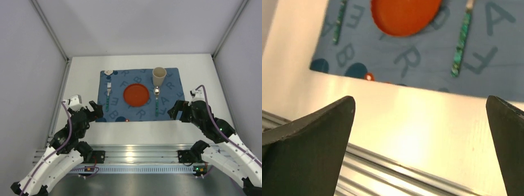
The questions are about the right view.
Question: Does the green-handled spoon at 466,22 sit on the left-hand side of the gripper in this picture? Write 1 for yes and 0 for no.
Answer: 0

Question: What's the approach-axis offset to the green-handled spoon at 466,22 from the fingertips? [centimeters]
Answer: 23.9 cm

